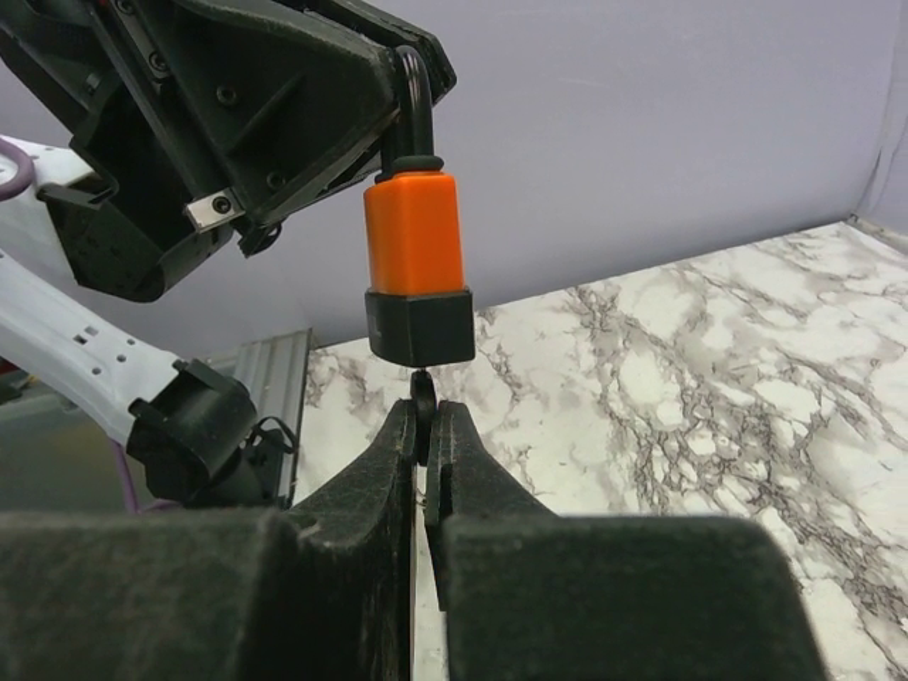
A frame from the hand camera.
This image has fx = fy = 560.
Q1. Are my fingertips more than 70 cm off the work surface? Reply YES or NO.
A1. NO

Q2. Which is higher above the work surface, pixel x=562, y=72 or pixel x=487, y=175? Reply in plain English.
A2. Of pixel x=562, y=72 and pixel x=487, y=175, pixel x=562, y=72 is higher.

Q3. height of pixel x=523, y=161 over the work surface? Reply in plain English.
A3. Measured up from the work surface, pixel x=523, y=161 is at 15.8 cm.

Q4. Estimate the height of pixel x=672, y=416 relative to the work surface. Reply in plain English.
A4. Relative to the work surface, the height of pixel x=672, y=416 is 0.0 cm.

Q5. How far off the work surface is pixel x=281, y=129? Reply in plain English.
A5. Measured up from the work surface, pixel x=281, y=129 is at 33.9 cm.

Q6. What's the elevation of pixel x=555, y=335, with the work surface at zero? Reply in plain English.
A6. Measured up from the work surface, pixel x=555, y=335 is at 0.0 cm.

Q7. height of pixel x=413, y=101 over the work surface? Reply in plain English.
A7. Measured up from the work surface, pixel x=413, y=101 is at 34.7 cm.

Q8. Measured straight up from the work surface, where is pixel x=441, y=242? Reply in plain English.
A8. Measured up from the work surface, pixel x=441, y=242 is at 31.9 cm.

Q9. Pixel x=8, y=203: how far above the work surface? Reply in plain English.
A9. Measured up from the work surface, pixel x=8, y=203 is at 30.9 cm.

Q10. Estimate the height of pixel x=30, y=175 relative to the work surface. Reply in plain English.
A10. Relative to the work surface, the height of pixel x=30, y=175 is 31.9 cm.

